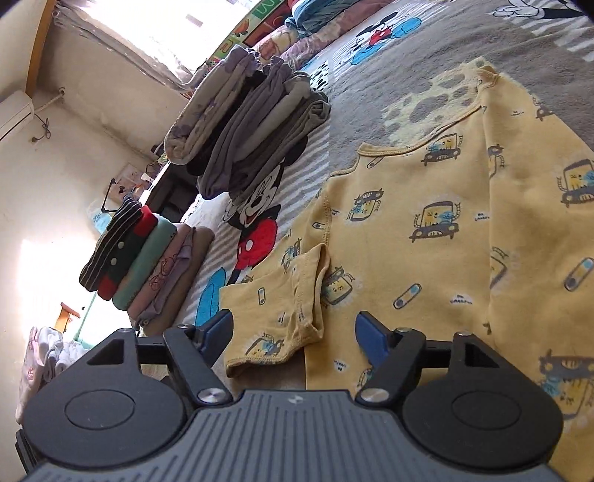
What's the camera's distance to the bed blanket near column 370, row 78?
Answer: 354 mm
Q: distance between point column 165, row 65 and the yellow shirt near column 427, row 230?
Answer: 1820 mm
Quick check: how far is point column 378, row 211 from the bed blanket near column 370, row 78?
Answer: 286 mm
Find out if the yellow shirt near column 427, row 230 is farther than 200 mm from the camera
Answer: nope
What's the distance to point column 165, row 65 from the camera position?
Answer: 1289 mm
Report the depth value at point column 378, row 211.
Answer: 200 mm
How far does point column 496, row 147 lie from the point of view of this shot?
Answer: 131 mm
Is point column 278, row 258 or point column 347, row 410 the nearer one?
Answer: point column 347, row 410
